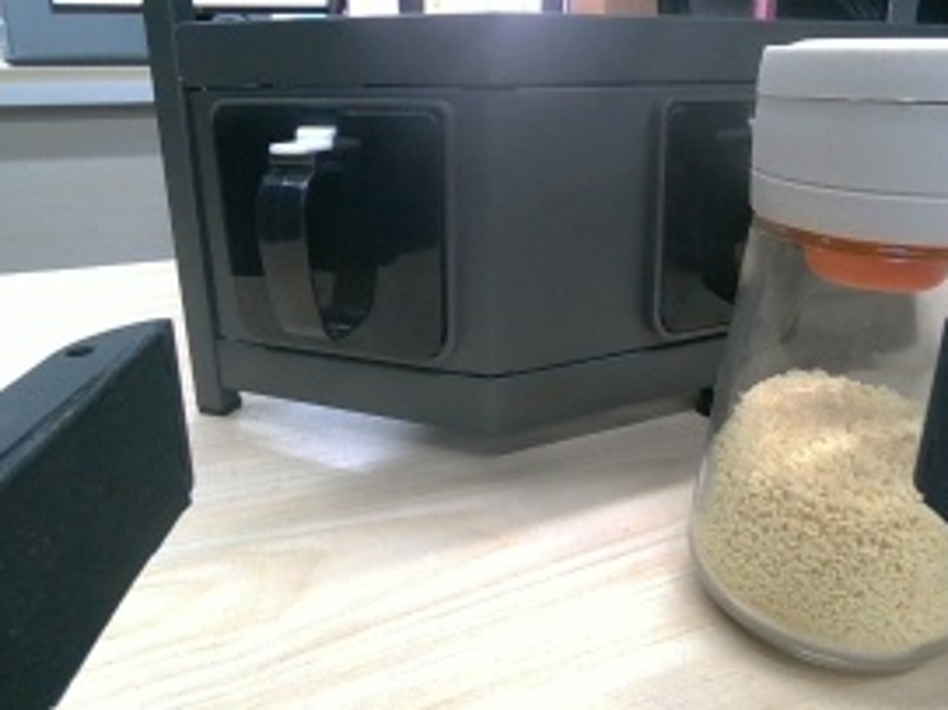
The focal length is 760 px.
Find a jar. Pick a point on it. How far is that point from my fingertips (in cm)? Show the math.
Where the fingertips would meet: at (539, 346), depth ≈ 11.4 cm
Jar: at (911, 127), depth ≈ 13.3 cm
Forward = object depth - fingertip depth = 13.3 - 11.4 = 1.9 cm
Right of the fingertips ≈ 6.7 cm
Down from the fingertips ≈ -3.7 cm
Straight-line distance = √(forward² + right² + down²) = √(1.9² + 6.7² + (-3.7)²) = 7.9 cm
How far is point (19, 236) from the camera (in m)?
1.474
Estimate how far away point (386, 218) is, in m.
0.232
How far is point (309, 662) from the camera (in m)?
0.165
